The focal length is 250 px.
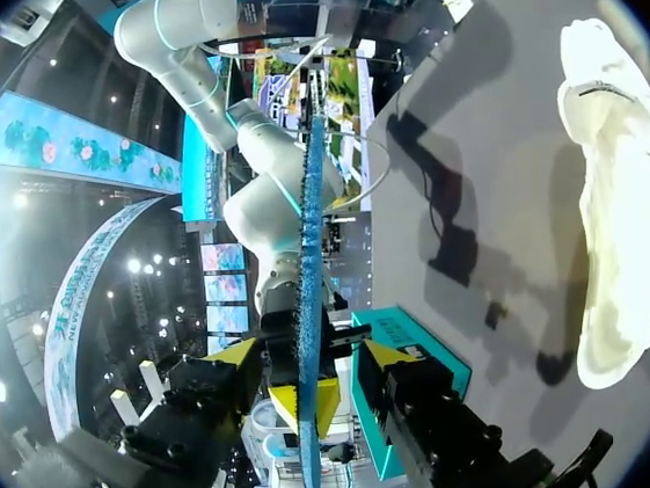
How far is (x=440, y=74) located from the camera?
354 mm

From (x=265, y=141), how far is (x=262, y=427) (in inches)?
240.11

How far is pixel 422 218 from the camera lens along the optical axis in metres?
0.527

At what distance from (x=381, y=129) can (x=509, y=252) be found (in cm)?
60.4

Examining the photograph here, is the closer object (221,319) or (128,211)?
(128,211)

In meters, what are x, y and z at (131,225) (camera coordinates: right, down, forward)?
(-4.019, -0.432, 3.932)

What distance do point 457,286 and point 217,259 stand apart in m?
6.556

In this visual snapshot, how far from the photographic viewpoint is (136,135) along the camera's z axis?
361.9 centimetres

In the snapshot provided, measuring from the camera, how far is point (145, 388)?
373.2cm

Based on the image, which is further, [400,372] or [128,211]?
[128,211]

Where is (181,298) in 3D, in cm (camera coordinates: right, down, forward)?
(-381.7, 141.8, 560.6)

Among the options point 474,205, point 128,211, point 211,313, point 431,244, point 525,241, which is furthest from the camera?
point 211,313

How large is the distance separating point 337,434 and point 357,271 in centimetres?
357.9

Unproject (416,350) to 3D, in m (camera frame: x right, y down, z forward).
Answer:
(0.182, 0.208, 0.427)

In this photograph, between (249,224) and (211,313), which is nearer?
(249,224)

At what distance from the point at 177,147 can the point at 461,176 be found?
648.5 cm

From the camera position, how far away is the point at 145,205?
4.202 metres

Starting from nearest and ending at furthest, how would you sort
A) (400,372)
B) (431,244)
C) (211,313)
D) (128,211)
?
(400,372)
(431,244)
(128,211)
(211,313)

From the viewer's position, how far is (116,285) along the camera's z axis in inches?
137.08

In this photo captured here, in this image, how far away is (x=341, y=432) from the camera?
161.37 inches

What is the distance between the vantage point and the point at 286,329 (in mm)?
202

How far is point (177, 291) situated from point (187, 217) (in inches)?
177.92

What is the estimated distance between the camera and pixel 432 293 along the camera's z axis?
49.0 centimetres
